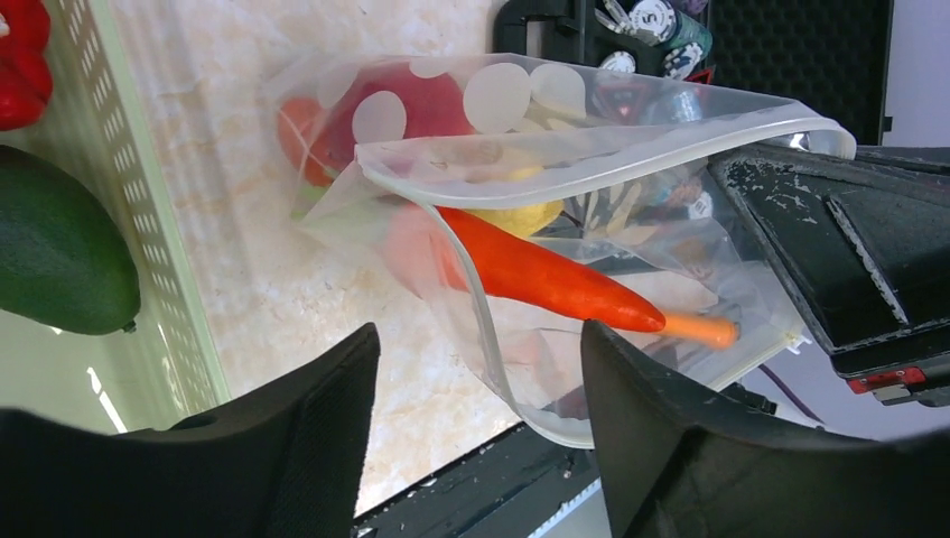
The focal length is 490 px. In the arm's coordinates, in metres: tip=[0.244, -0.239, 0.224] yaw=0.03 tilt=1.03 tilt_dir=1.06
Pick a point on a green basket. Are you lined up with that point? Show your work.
Green basket: pixel (113, 383)
Going straight down, the gripper lands at: (269, 287)
Offset right in the picture ≈ -0.082 m
Offset up in the picture ≈ -0.048 m
Picture right, in the arm's axes = (cos(yaw), sin(yaw)) = (cos(0.03), sin(0.03)) = (1.000, 0.030)
Picture up, in the arm's axes = (-sin(yaw), cos(yaw)) = (-0.030, 1.000)
Move = offset right × picture right + offset up × picture up = -0.082 × (1.000, 0.030) + (-0.048) × (-0.030, 1.000) = (-0.081, -0.050) m
Target = tip + move = (0.244, -0.239) + (-0.081, -0.050) = (0.163, -0.289) m
Distance to move = √((-0.081)² + (-0.050)²) = 0.095 m
Lined up (within 0.02 m)? 0.095 ≥ 0.02, so no
